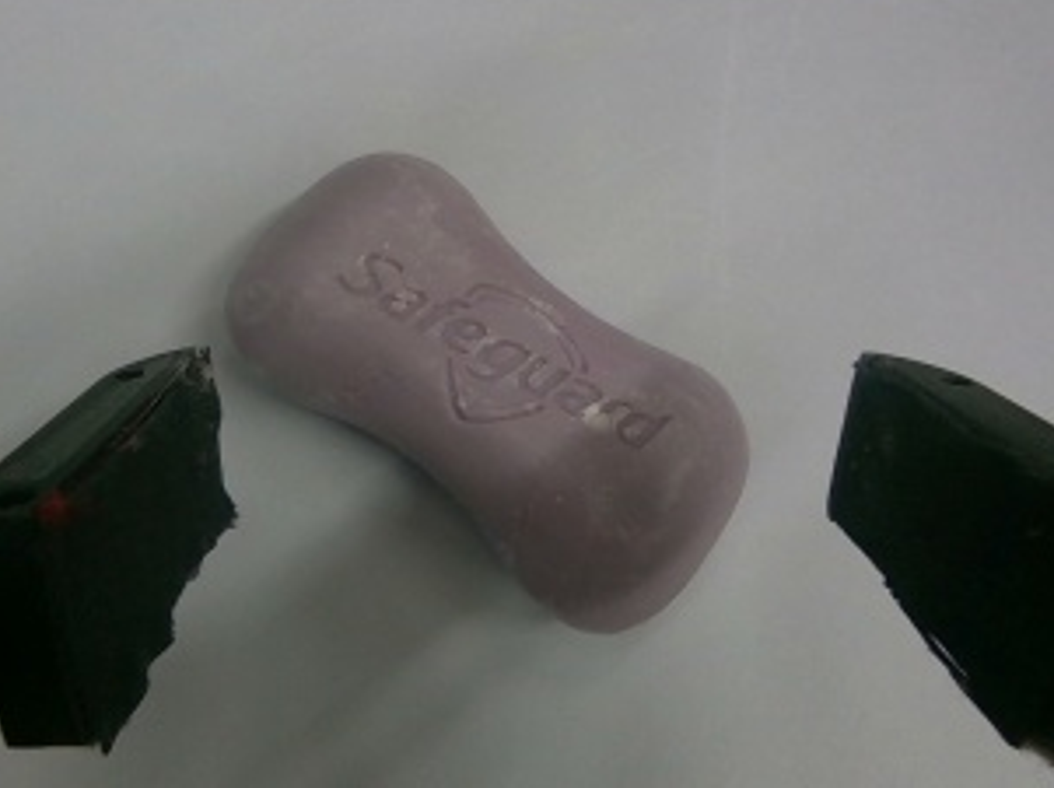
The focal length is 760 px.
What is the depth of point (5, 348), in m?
0.14
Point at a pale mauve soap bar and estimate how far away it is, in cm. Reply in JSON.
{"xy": [393, 313], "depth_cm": 12.3}
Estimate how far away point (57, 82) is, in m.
0.16
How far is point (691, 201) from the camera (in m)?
0.17
